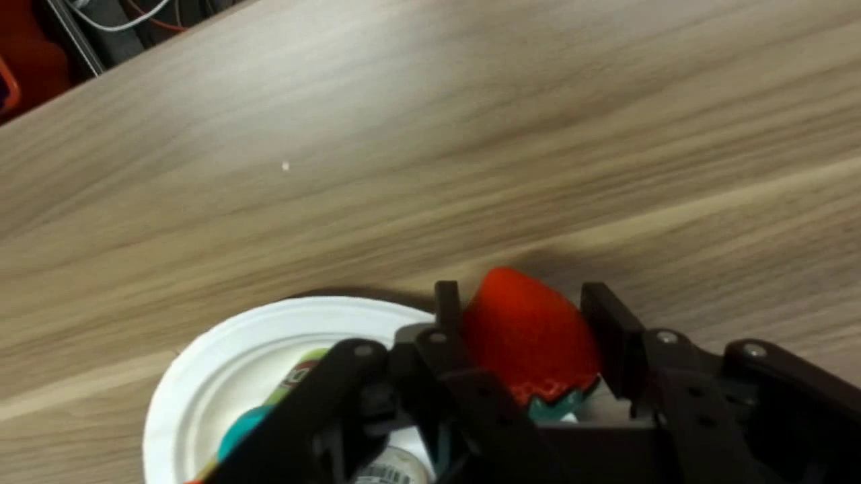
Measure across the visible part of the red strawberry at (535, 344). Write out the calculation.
Real size: about 4.8 cm
Opposite edges: (478, 288), (588, 396)
Size in pixels = sqrt((588 - 478)^2 + (396 - 288)^2) = 154 px
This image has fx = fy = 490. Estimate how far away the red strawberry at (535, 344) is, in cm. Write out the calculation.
Distance from the camera = focal length * real size / size in pixels = 490 * 4.8 / 154 = 15.3 cm
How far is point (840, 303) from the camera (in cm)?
18.1
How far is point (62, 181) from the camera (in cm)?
21.8
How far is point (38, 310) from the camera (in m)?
0.246
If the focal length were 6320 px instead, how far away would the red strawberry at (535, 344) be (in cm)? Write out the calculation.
Distance from the camera = focal length * real size / size in pixels = 6320 * 4.8 / 154 = 197.0 cm
